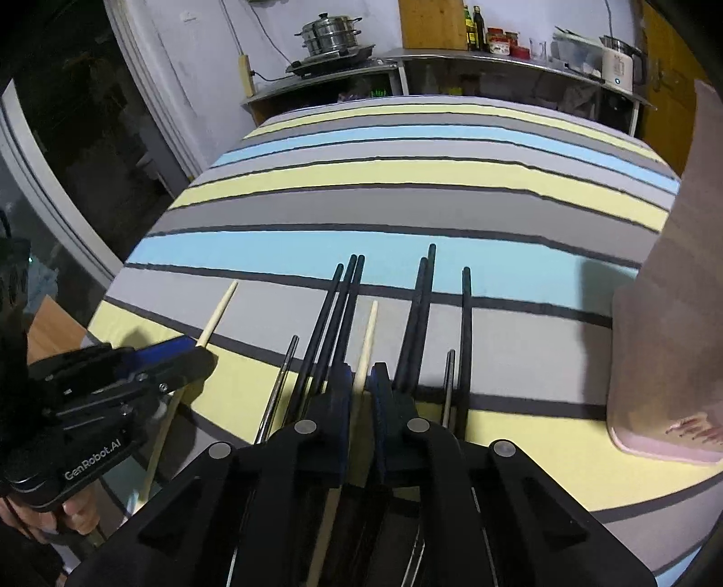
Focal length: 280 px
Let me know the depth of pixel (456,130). In this image, the depth of pixel (456,130) is roughly 0.26 m.
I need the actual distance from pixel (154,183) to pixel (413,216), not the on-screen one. As the crow flies, pixel (154,183) to pixel (413,216) is 3.18 m.
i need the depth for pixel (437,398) The estimated depth of pixel (437,398) from the camera is 0.12 m.
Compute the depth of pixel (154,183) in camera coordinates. Pixel (154,183) has a depth from the camera of 2.14 m.
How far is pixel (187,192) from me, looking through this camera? The distance between the lens and pixel (187,192) is 0.34 m.
